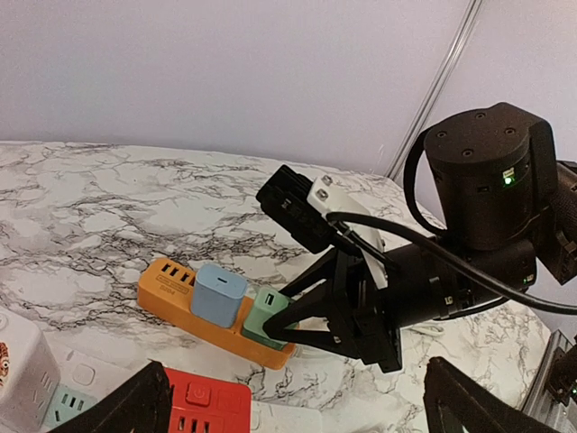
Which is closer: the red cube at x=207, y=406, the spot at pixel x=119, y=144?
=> red cube at x=207, y=406
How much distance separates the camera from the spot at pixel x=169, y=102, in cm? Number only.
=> 53
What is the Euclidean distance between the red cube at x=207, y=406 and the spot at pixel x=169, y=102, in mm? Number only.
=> 550
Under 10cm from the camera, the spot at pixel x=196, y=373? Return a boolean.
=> False
